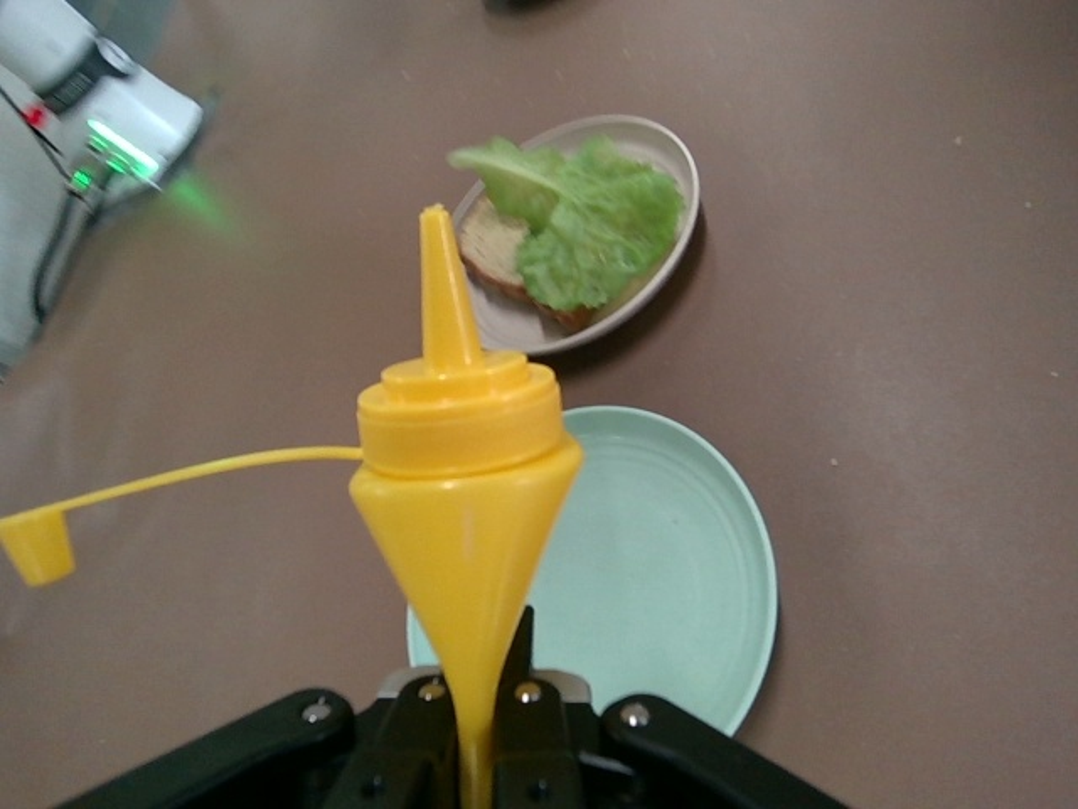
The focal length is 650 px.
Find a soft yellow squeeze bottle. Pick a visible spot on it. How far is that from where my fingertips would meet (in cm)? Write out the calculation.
Where the fingertips would meet: pixel (500, 644), depth ≈ 16.4 cm
Soft yellow squeeze bottle: pixel (462, 481), depth ≈ 11.1 cm
Ahead = object depth − fingertip depth = 11.1 − 16.4 = -5.3 cm
Right of the fingertips ≈ -0.3 cm
Down from the fingertips ≈ -4.7 cm
Total distance = √(ahead² + right² + down²) = √((-5.3)² + (-0.3)² + (-4.7)²) = 7.1 cm
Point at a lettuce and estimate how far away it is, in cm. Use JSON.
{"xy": [600, 211], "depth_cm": 40.7}
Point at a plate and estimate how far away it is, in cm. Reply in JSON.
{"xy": [652, 597], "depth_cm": 32.1}
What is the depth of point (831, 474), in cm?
31.5
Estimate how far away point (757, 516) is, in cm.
29.3
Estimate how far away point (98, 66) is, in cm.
81.3
